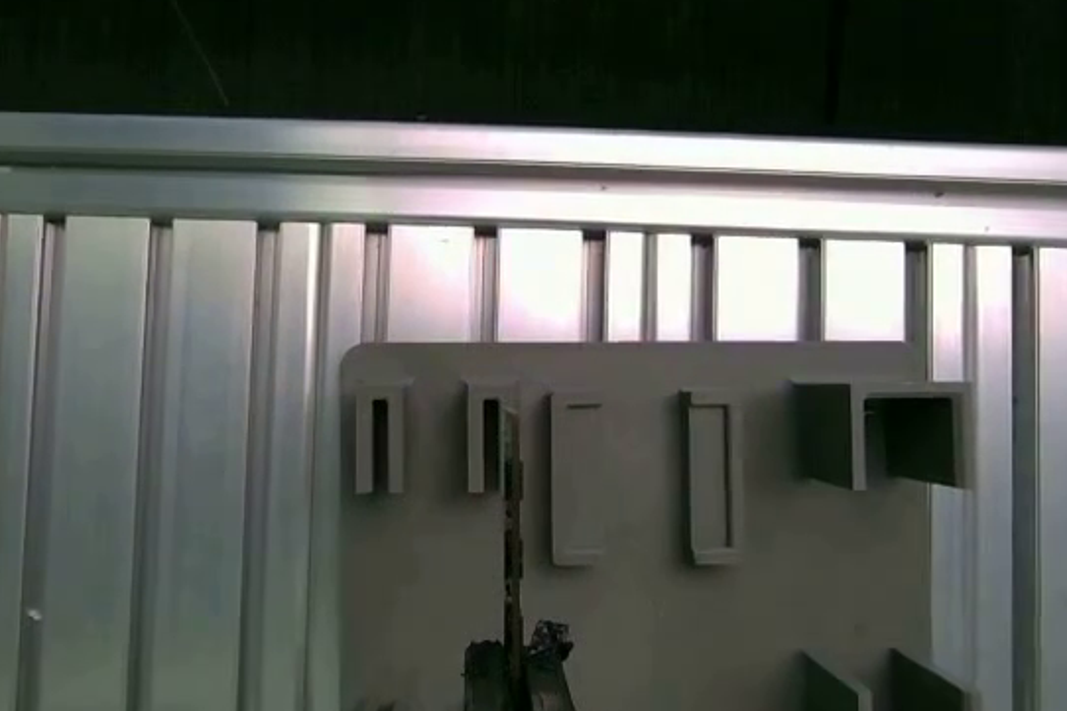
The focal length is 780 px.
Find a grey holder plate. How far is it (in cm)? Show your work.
Pixel: (725, 515)
Edge pixels: (343, 572), (928, 572)
Span in the image = 928 − 343 = 585 px
True span ≈ 20.6 cm
Depth = focal length × true span ÷ span in the image = 780 × 20.6 ÷ 585 = 27.5 cm
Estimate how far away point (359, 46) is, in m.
1.06
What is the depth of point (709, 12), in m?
1.07
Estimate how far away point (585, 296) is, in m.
0.28
